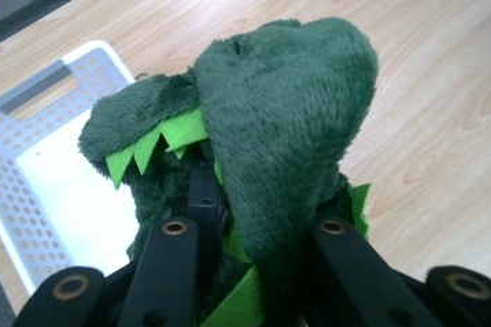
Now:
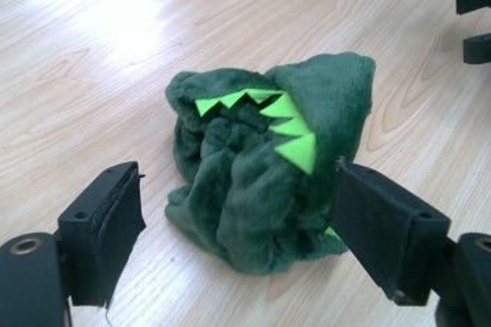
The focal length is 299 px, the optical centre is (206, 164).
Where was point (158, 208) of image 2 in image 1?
hidden
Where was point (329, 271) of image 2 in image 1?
[414, 204]
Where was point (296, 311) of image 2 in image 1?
[388, 223]
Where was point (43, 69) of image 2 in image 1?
[214, 34]
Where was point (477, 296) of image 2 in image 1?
on the gripper
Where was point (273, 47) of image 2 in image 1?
[397, 29]
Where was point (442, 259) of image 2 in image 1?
on the gripper
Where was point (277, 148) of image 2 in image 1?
moved
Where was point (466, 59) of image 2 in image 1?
out of view
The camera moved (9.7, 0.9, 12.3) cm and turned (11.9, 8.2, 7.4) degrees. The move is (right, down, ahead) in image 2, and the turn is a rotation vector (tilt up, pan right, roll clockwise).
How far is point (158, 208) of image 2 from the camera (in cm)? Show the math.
Same point in image 1: hidden, so can't triangulate
Depth by eye ≈ 22.2 cm
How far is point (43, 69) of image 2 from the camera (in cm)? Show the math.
Same point in image 1: (214, 34)
Lens distortion: small
With the camera's turn undone = (214, 34) rotated by (-11.9, -8.2, -7.4) degrees = (160, 104)
Shift in x = 160 - 43 = 117 px
Pixels from centre = 160 - 206 = -46 px
Depth = (focal length × move right - pixels from centre × move ahead) / shift = (299 × 9.7 - (-46) × 12.3) / 117 = (2900.3 - (-565.8)) / 117 = 3466.1 / 117 = 29.6 cm
